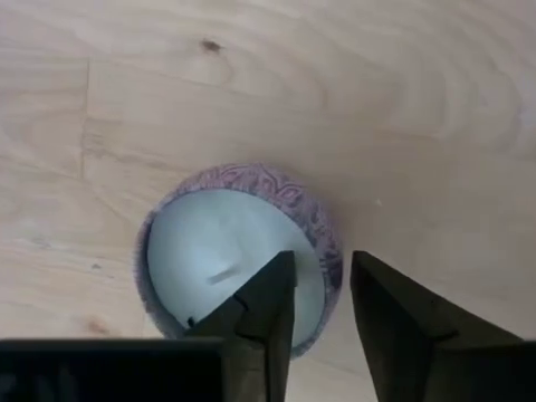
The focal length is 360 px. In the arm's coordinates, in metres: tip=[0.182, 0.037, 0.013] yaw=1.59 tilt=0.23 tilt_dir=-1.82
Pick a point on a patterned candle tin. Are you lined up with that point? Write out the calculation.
Patterned candle tin: pixel (233, 262)
Where the gripper would land: (320, 265)
Gap right in the image ≈ -0.024 m
Gap up in the image ≈ 0.001 m
Image right, in the arm's axes = (cos(yaw), sin(yaw)) = (cos(1.59), sin(1.59)) = (-0.019, 1.000)
Image up, in the arm's axes = (-sin(yaw), cos(yaw)) = (-1.000, -0.019)
Move = gap right · image right + gap up · image up = -0.024 · (-0.019, 1.000) + 0.001 · (-1.000, -0.019) = (-0.001, -0.024) m
Goal = tip + move = (0.182, 0.037) + (-0.001, -0.024) = (0.181, 0.013) m
Distance to move = √((-0.001)² + (-0.024)²) = 0.024 m
Lined up (within 0.02 m)? 0.024 ≥ 0.02, so no
